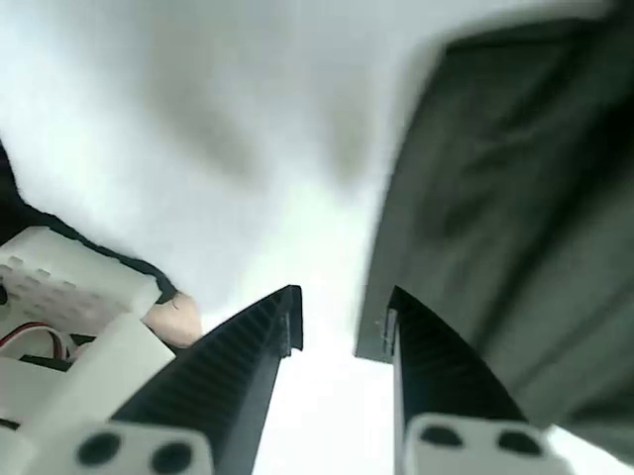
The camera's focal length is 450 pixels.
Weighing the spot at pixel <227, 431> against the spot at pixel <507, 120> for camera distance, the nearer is the spot at pixel <227, 431>.
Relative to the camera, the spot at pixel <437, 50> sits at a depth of 4.4 inches.
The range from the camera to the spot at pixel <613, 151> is 4.5 inches.
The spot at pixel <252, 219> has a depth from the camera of 6.0 inches.
